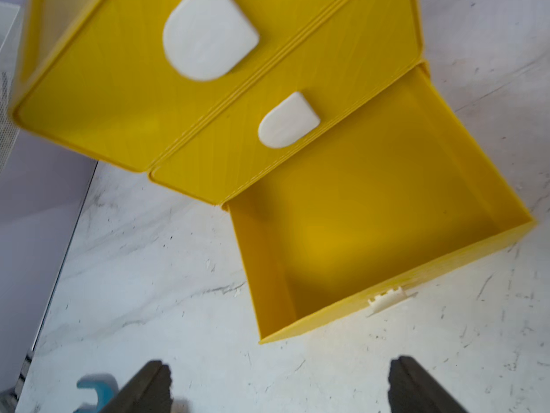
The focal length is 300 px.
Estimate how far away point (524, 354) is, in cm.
19.0
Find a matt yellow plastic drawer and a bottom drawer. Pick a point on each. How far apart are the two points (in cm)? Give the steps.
Matt yellow plastic drawer: at (356, 53), depth ≈ 17.5 cm
Bottom drawer: at (389, 203), depth ≈ 25.5 cm
Offset across the image ≈ 9.5 cm
Depth offset = 25.5 - 17.5 = 8.0 cm
Total distance = √(offset across the image² + depth offset²) = √(9.5² + 8.0²) = 12.4 cm
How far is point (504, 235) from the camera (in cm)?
15.8
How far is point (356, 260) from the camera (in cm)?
25.8
